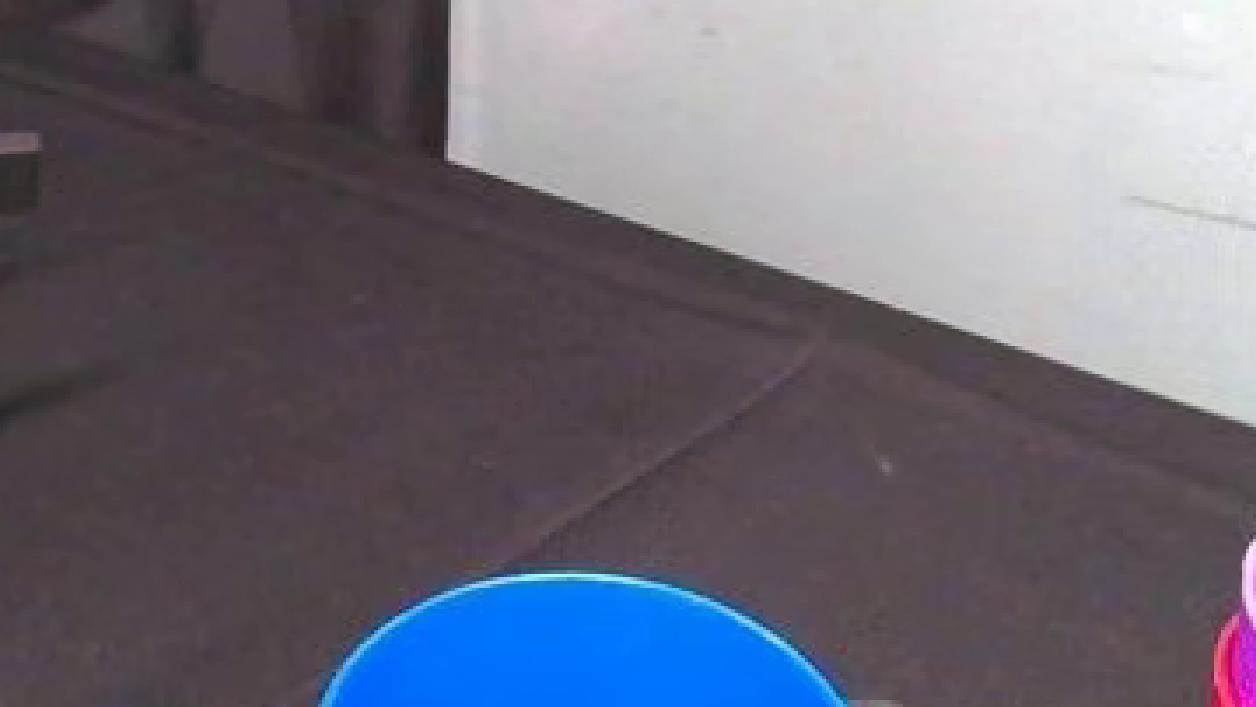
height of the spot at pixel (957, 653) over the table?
0.0 inches
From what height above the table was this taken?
7.7 inches
